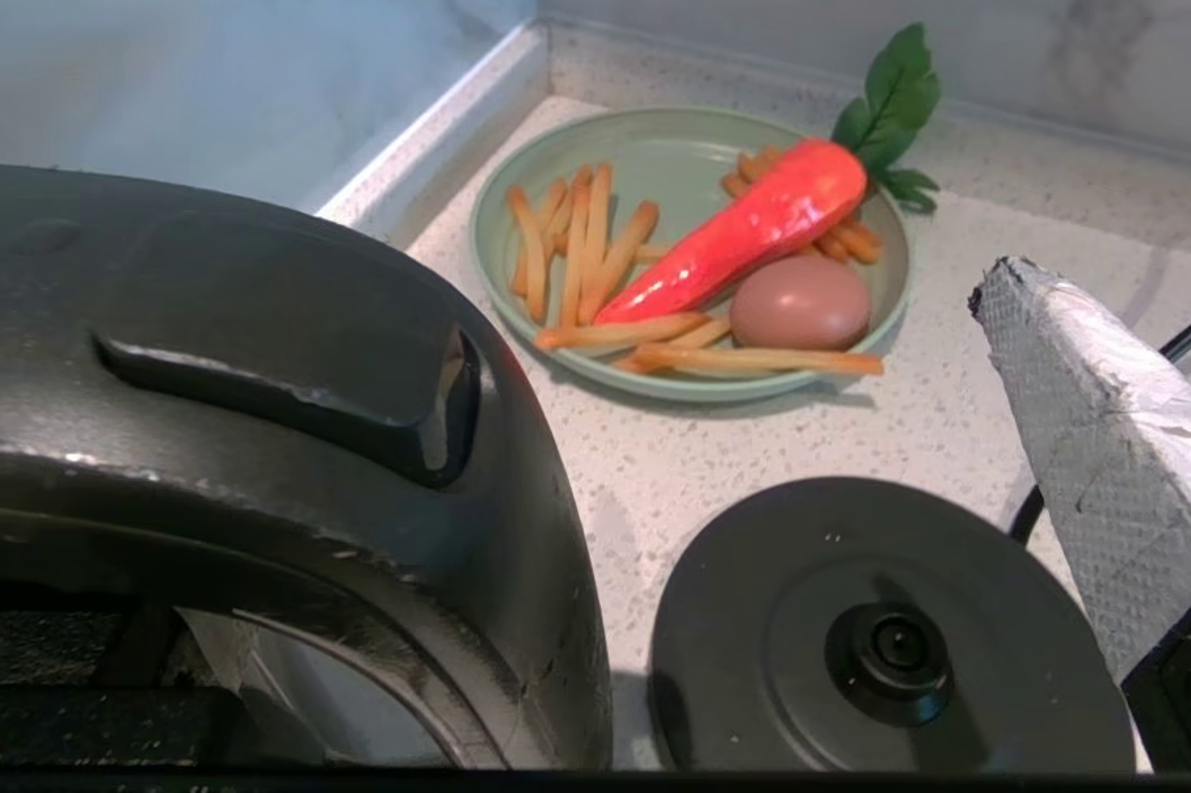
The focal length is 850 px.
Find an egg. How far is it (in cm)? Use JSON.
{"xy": [802, 296], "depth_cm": 33.5}
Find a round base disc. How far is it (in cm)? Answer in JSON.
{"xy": [830, 545], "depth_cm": 28.0}
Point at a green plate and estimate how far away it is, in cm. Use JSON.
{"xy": [668, 146], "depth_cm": 45.0}
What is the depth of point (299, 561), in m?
0.068
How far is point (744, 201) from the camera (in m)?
0.372
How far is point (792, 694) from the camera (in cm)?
24.6
